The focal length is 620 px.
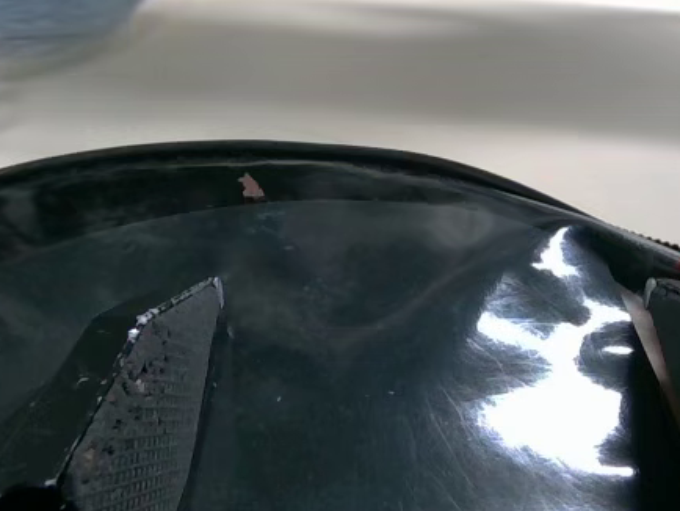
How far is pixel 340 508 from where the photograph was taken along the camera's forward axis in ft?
0.29

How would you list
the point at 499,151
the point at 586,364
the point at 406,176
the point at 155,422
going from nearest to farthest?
the point at 155,422
the point at 586,364
the point at 406,176
the point at 499,151

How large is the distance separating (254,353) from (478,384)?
0.04 metres

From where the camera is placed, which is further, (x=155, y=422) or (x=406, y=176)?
(x=406, y=176)

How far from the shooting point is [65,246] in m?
0.13

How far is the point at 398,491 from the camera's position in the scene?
0.09 m

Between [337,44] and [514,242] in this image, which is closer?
[514,242]

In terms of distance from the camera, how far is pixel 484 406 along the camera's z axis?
97 mm

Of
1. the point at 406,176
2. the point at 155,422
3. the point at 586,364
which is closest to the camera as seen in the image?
the point at 155,422

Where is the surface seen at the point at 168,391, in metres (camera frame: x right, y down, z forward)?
(-0.022, 0.018, 0.082)

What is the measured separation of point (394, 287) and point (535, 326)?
0.084 feet

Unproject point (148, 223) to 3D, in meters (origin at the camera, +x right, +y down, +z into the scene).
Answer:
(-0.039, -0.007, 0.129)

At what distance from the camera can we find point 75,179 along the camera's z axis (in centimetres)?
12.9

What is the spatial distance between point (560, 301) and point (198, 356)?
61 mm

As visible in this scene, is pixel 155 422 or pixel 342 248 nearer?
pixel 155 422

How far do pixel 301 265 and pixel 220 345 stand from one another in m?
0.02

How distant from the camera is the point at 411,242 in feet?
0.38

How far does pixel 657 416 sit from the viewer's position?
0.306ft

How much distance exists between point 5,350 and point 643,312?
0.11 metres

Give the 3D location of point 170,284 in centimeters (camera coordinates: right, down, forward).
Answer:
(-3.2, 0.5, 11.8)

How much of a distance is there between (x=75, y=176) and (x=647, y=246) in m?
0.11

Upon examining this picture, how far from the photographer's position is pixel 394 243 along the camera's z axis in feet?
0.39

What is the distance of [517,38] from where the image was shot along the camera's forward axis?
7.98 inches
